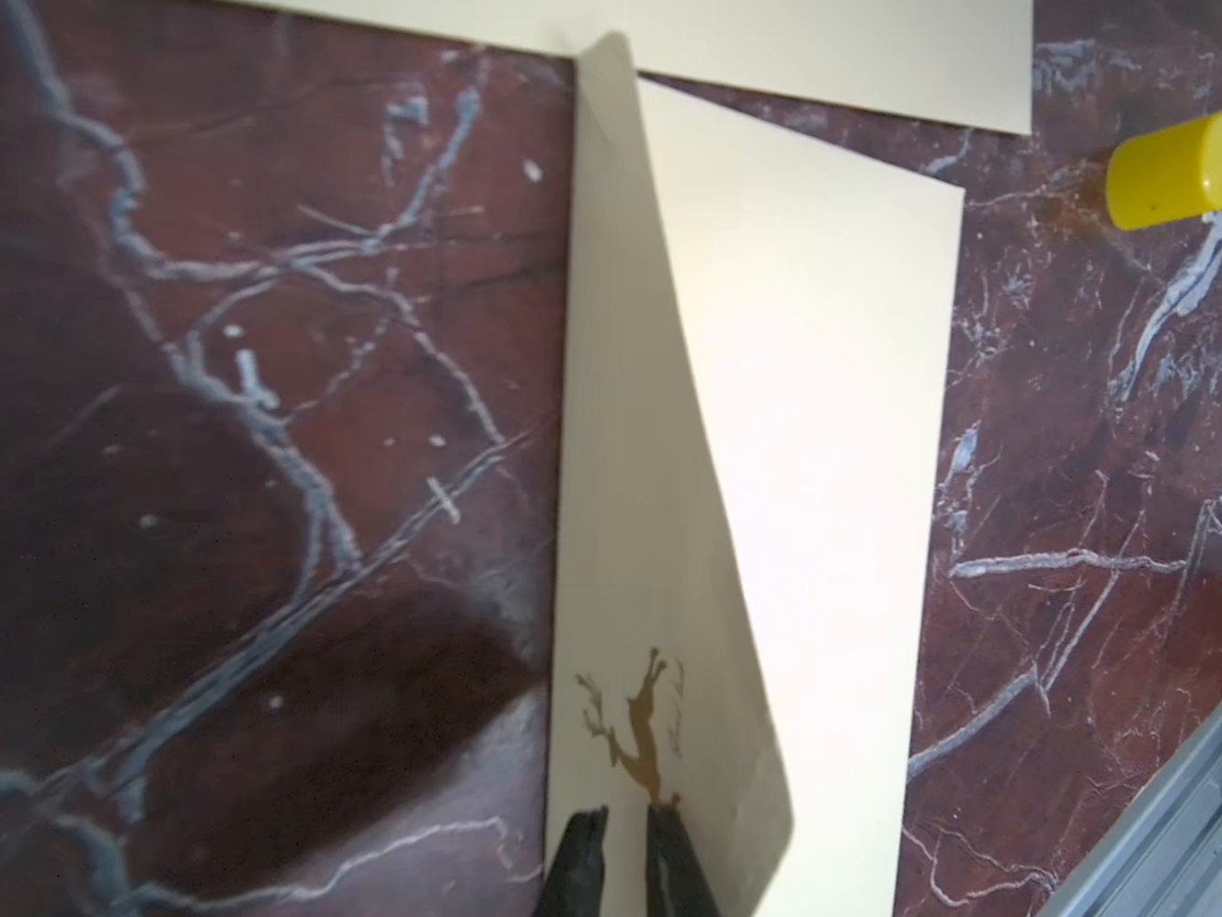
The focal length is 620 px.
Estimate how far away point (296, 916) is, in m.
0.109
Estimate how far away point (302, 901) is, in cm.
10.9
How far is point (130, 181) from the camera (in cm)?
8.8
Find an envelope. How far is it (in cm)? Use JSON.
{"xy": [761, 256], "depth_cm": 13.7}
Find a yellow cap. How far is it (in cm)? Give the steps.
Position in the image: (1178, 168)
Edges: (1163, 129), (1189, 217)
Apparent size = √((1189 - 1163)² + (217 - 129)²) = 92 px
Actual size ≈ 2.6 cm
Distance = focal length × actual size / apparent size = 620 × 2.6 / 92 = 17.5 cm
